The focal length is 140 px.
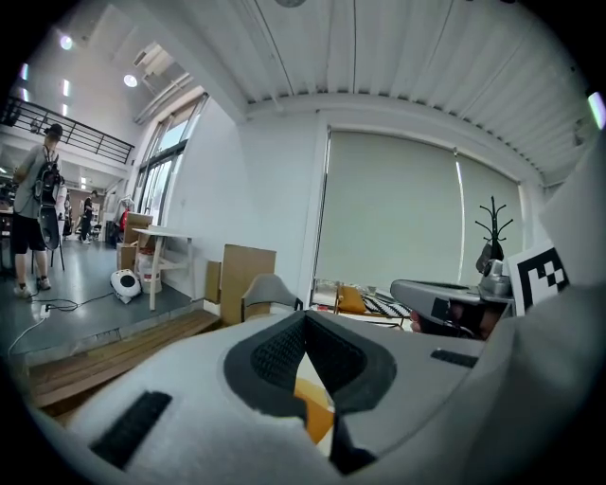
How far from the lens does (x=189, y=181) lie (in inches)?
67.66

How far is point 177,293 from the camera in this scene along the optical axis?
54.93 inches

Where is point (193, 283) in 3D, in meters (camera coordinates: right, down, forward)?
(-1.239, 0.475, 1.357)

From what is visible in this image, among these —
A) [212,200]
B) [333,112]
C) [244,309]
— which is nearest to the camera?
[244,309]

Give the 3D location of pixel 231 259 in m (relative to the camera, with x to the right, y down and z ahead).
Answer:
(-0.767, 0.184, 1.438)

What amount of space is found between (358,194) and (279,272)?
114.5 cm

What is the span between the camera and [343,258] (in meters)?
1.44

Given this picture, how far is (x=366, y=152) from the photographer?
54.88 inches

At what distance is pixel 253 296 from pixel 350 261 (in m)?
1.00

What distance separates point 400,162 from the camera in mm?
1311

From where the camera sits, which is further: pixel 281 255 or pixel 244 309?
pixel 281 255

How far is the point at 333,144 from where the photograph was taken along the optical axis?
1477 millimetres

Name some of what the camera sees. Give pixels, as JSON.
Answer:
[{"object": "orange cushion", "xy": [312, 408]}]

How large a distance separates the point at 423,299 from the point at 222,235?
1767 mm

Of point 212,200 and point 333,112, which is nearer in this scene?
point 333,112

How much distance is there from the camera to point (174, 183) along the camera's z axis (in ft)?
5.92

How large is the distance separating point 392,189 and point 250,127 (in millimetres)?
1913

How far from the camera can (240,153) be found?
1.52 m
